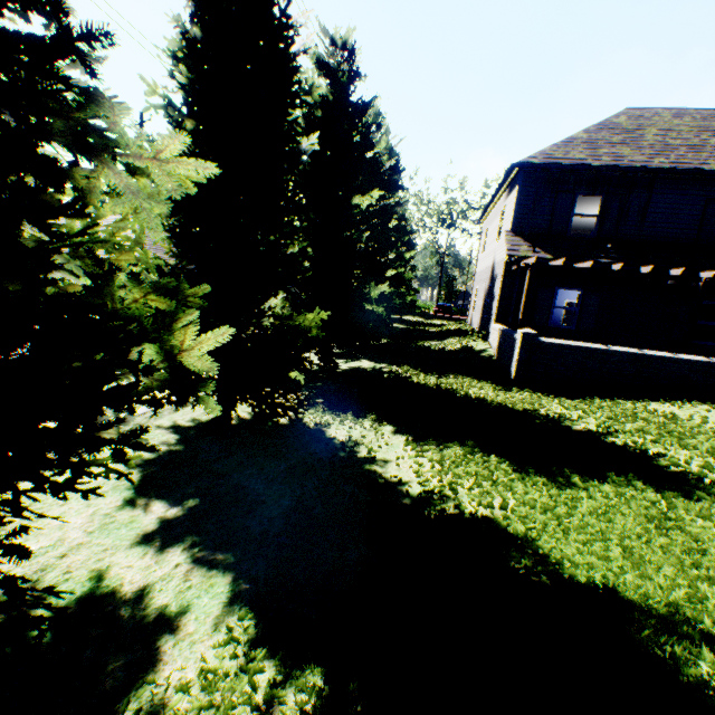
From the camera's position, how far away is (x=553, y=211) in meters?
13.8

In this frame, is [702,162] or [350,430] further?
[702,162]

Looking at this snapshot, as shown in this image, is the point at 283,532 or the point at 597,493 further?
the point at 597,493

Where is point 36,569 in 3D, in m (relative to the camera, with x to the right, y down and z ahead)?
(-3.28, 2.16, 3.65)

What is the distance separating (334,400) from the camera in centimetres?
977

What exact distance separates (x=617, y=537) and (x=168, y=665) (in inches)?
178

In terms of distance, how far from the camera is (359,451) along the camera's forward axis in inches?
268

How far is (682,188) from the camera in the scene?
12859mm

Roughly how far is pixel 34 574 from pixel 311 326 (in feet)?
17.6

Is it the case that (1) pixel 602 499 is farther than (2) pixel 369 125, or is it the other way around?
(2) pixel 369 125

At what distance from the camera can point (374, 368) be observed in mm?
13250

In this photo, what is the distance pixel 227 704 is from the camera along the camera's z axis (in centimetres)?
254

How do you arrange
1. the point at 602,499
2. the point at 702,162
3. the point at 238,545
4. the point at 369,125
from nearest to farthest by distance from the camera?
the point at 238,545 → the point at 602,499 → the point at 702,162 → the point at 369,125

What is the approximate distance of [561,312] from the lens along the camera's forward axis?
19.8 metres

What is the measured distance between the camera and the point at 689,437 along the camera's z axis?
659 cm

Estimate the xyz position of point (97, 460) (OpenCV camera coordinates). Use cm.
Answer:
(-281, 112, 387)

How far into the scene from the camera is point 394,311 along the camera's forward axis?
22.5 meters

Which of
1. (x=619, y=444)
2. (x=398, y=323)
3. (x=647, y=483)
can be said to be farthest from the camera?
(x=398, y=323)

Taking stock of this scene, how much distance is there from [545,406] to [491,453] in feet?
11.2

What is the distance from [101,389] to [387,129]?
2338 centimetres

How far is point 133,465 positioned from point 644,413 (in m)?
9.72

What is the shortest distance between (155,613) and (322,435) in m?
4.48

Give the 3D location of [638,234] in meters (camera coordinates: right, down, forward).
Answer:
(10.49, -4.61, 13.34)
